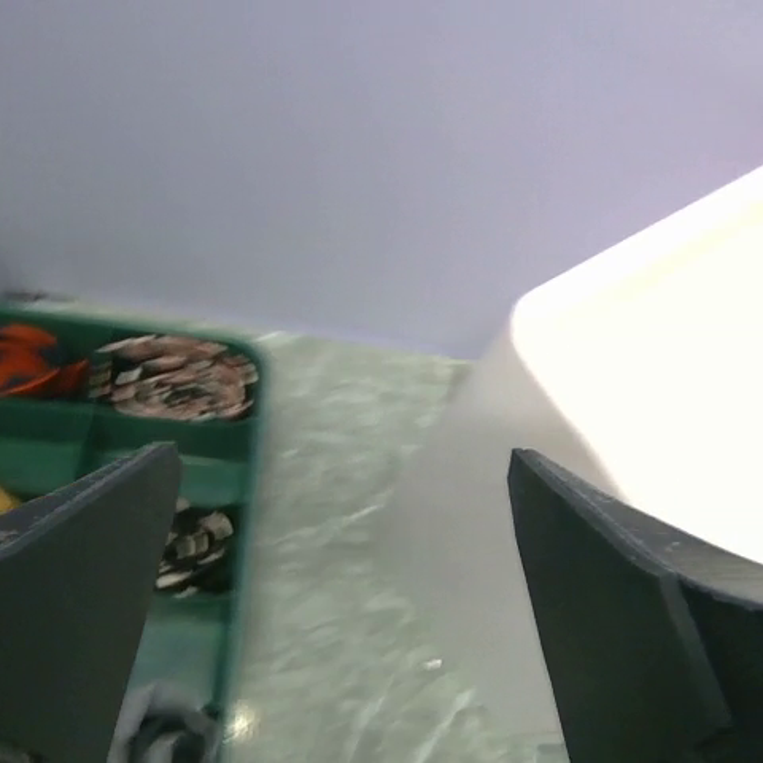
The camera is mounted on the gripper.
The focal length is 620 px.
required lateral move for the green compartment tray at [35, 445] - left
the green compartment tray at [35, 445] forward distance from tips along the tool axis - 17.5 centimetres
